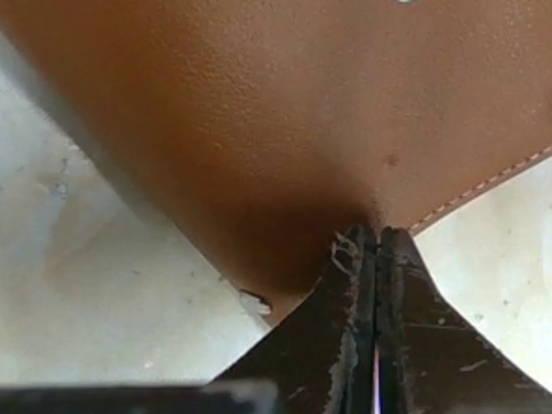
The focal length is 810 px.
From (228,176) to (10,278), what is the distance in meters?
0.037

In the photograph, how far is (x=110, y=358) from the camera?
14.5cm

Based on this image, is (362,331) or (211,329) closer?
(362,331)

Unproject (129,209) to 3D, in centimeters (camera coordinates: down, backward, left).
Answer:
(0.0, -14.0, 2.4)

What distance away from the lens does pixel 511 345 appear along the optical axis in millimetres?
206

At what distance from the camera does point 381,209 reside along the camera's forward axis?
14.0 cm

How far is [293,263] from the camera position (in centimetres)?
14.2

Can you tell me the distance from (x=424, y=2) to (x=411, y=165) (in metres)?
0.029

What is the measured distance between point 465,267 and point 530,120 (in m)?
0.062

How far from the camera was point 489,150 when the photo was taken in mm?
137

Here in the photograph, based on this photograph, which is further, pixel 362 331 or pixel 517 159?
pixel 517 159

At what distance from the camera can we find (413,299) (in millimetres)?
108

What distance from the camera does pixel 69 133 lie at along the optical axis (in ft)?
0.430

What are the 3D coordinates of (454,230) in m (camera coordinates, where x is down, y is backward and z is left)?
(0.005, -0.185, -0.042)

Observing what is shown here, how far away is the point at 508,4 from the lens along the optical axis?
124mm

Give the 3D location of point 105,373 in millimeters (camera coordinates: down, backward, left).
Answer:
(28, -145, 29)

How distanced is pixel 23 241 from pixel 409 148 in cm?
6.3

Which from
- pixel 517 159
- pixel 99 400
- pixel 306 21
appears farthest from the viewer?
pixel 517 159

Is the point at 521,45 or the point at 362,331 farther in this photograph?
the point at 521,45

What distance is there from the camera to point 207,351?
0.155 meters

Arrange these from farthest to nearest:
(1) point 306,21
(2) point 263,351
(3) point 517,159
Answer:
(3) point 517,159
(1) point 306,21
(2) point 263,351
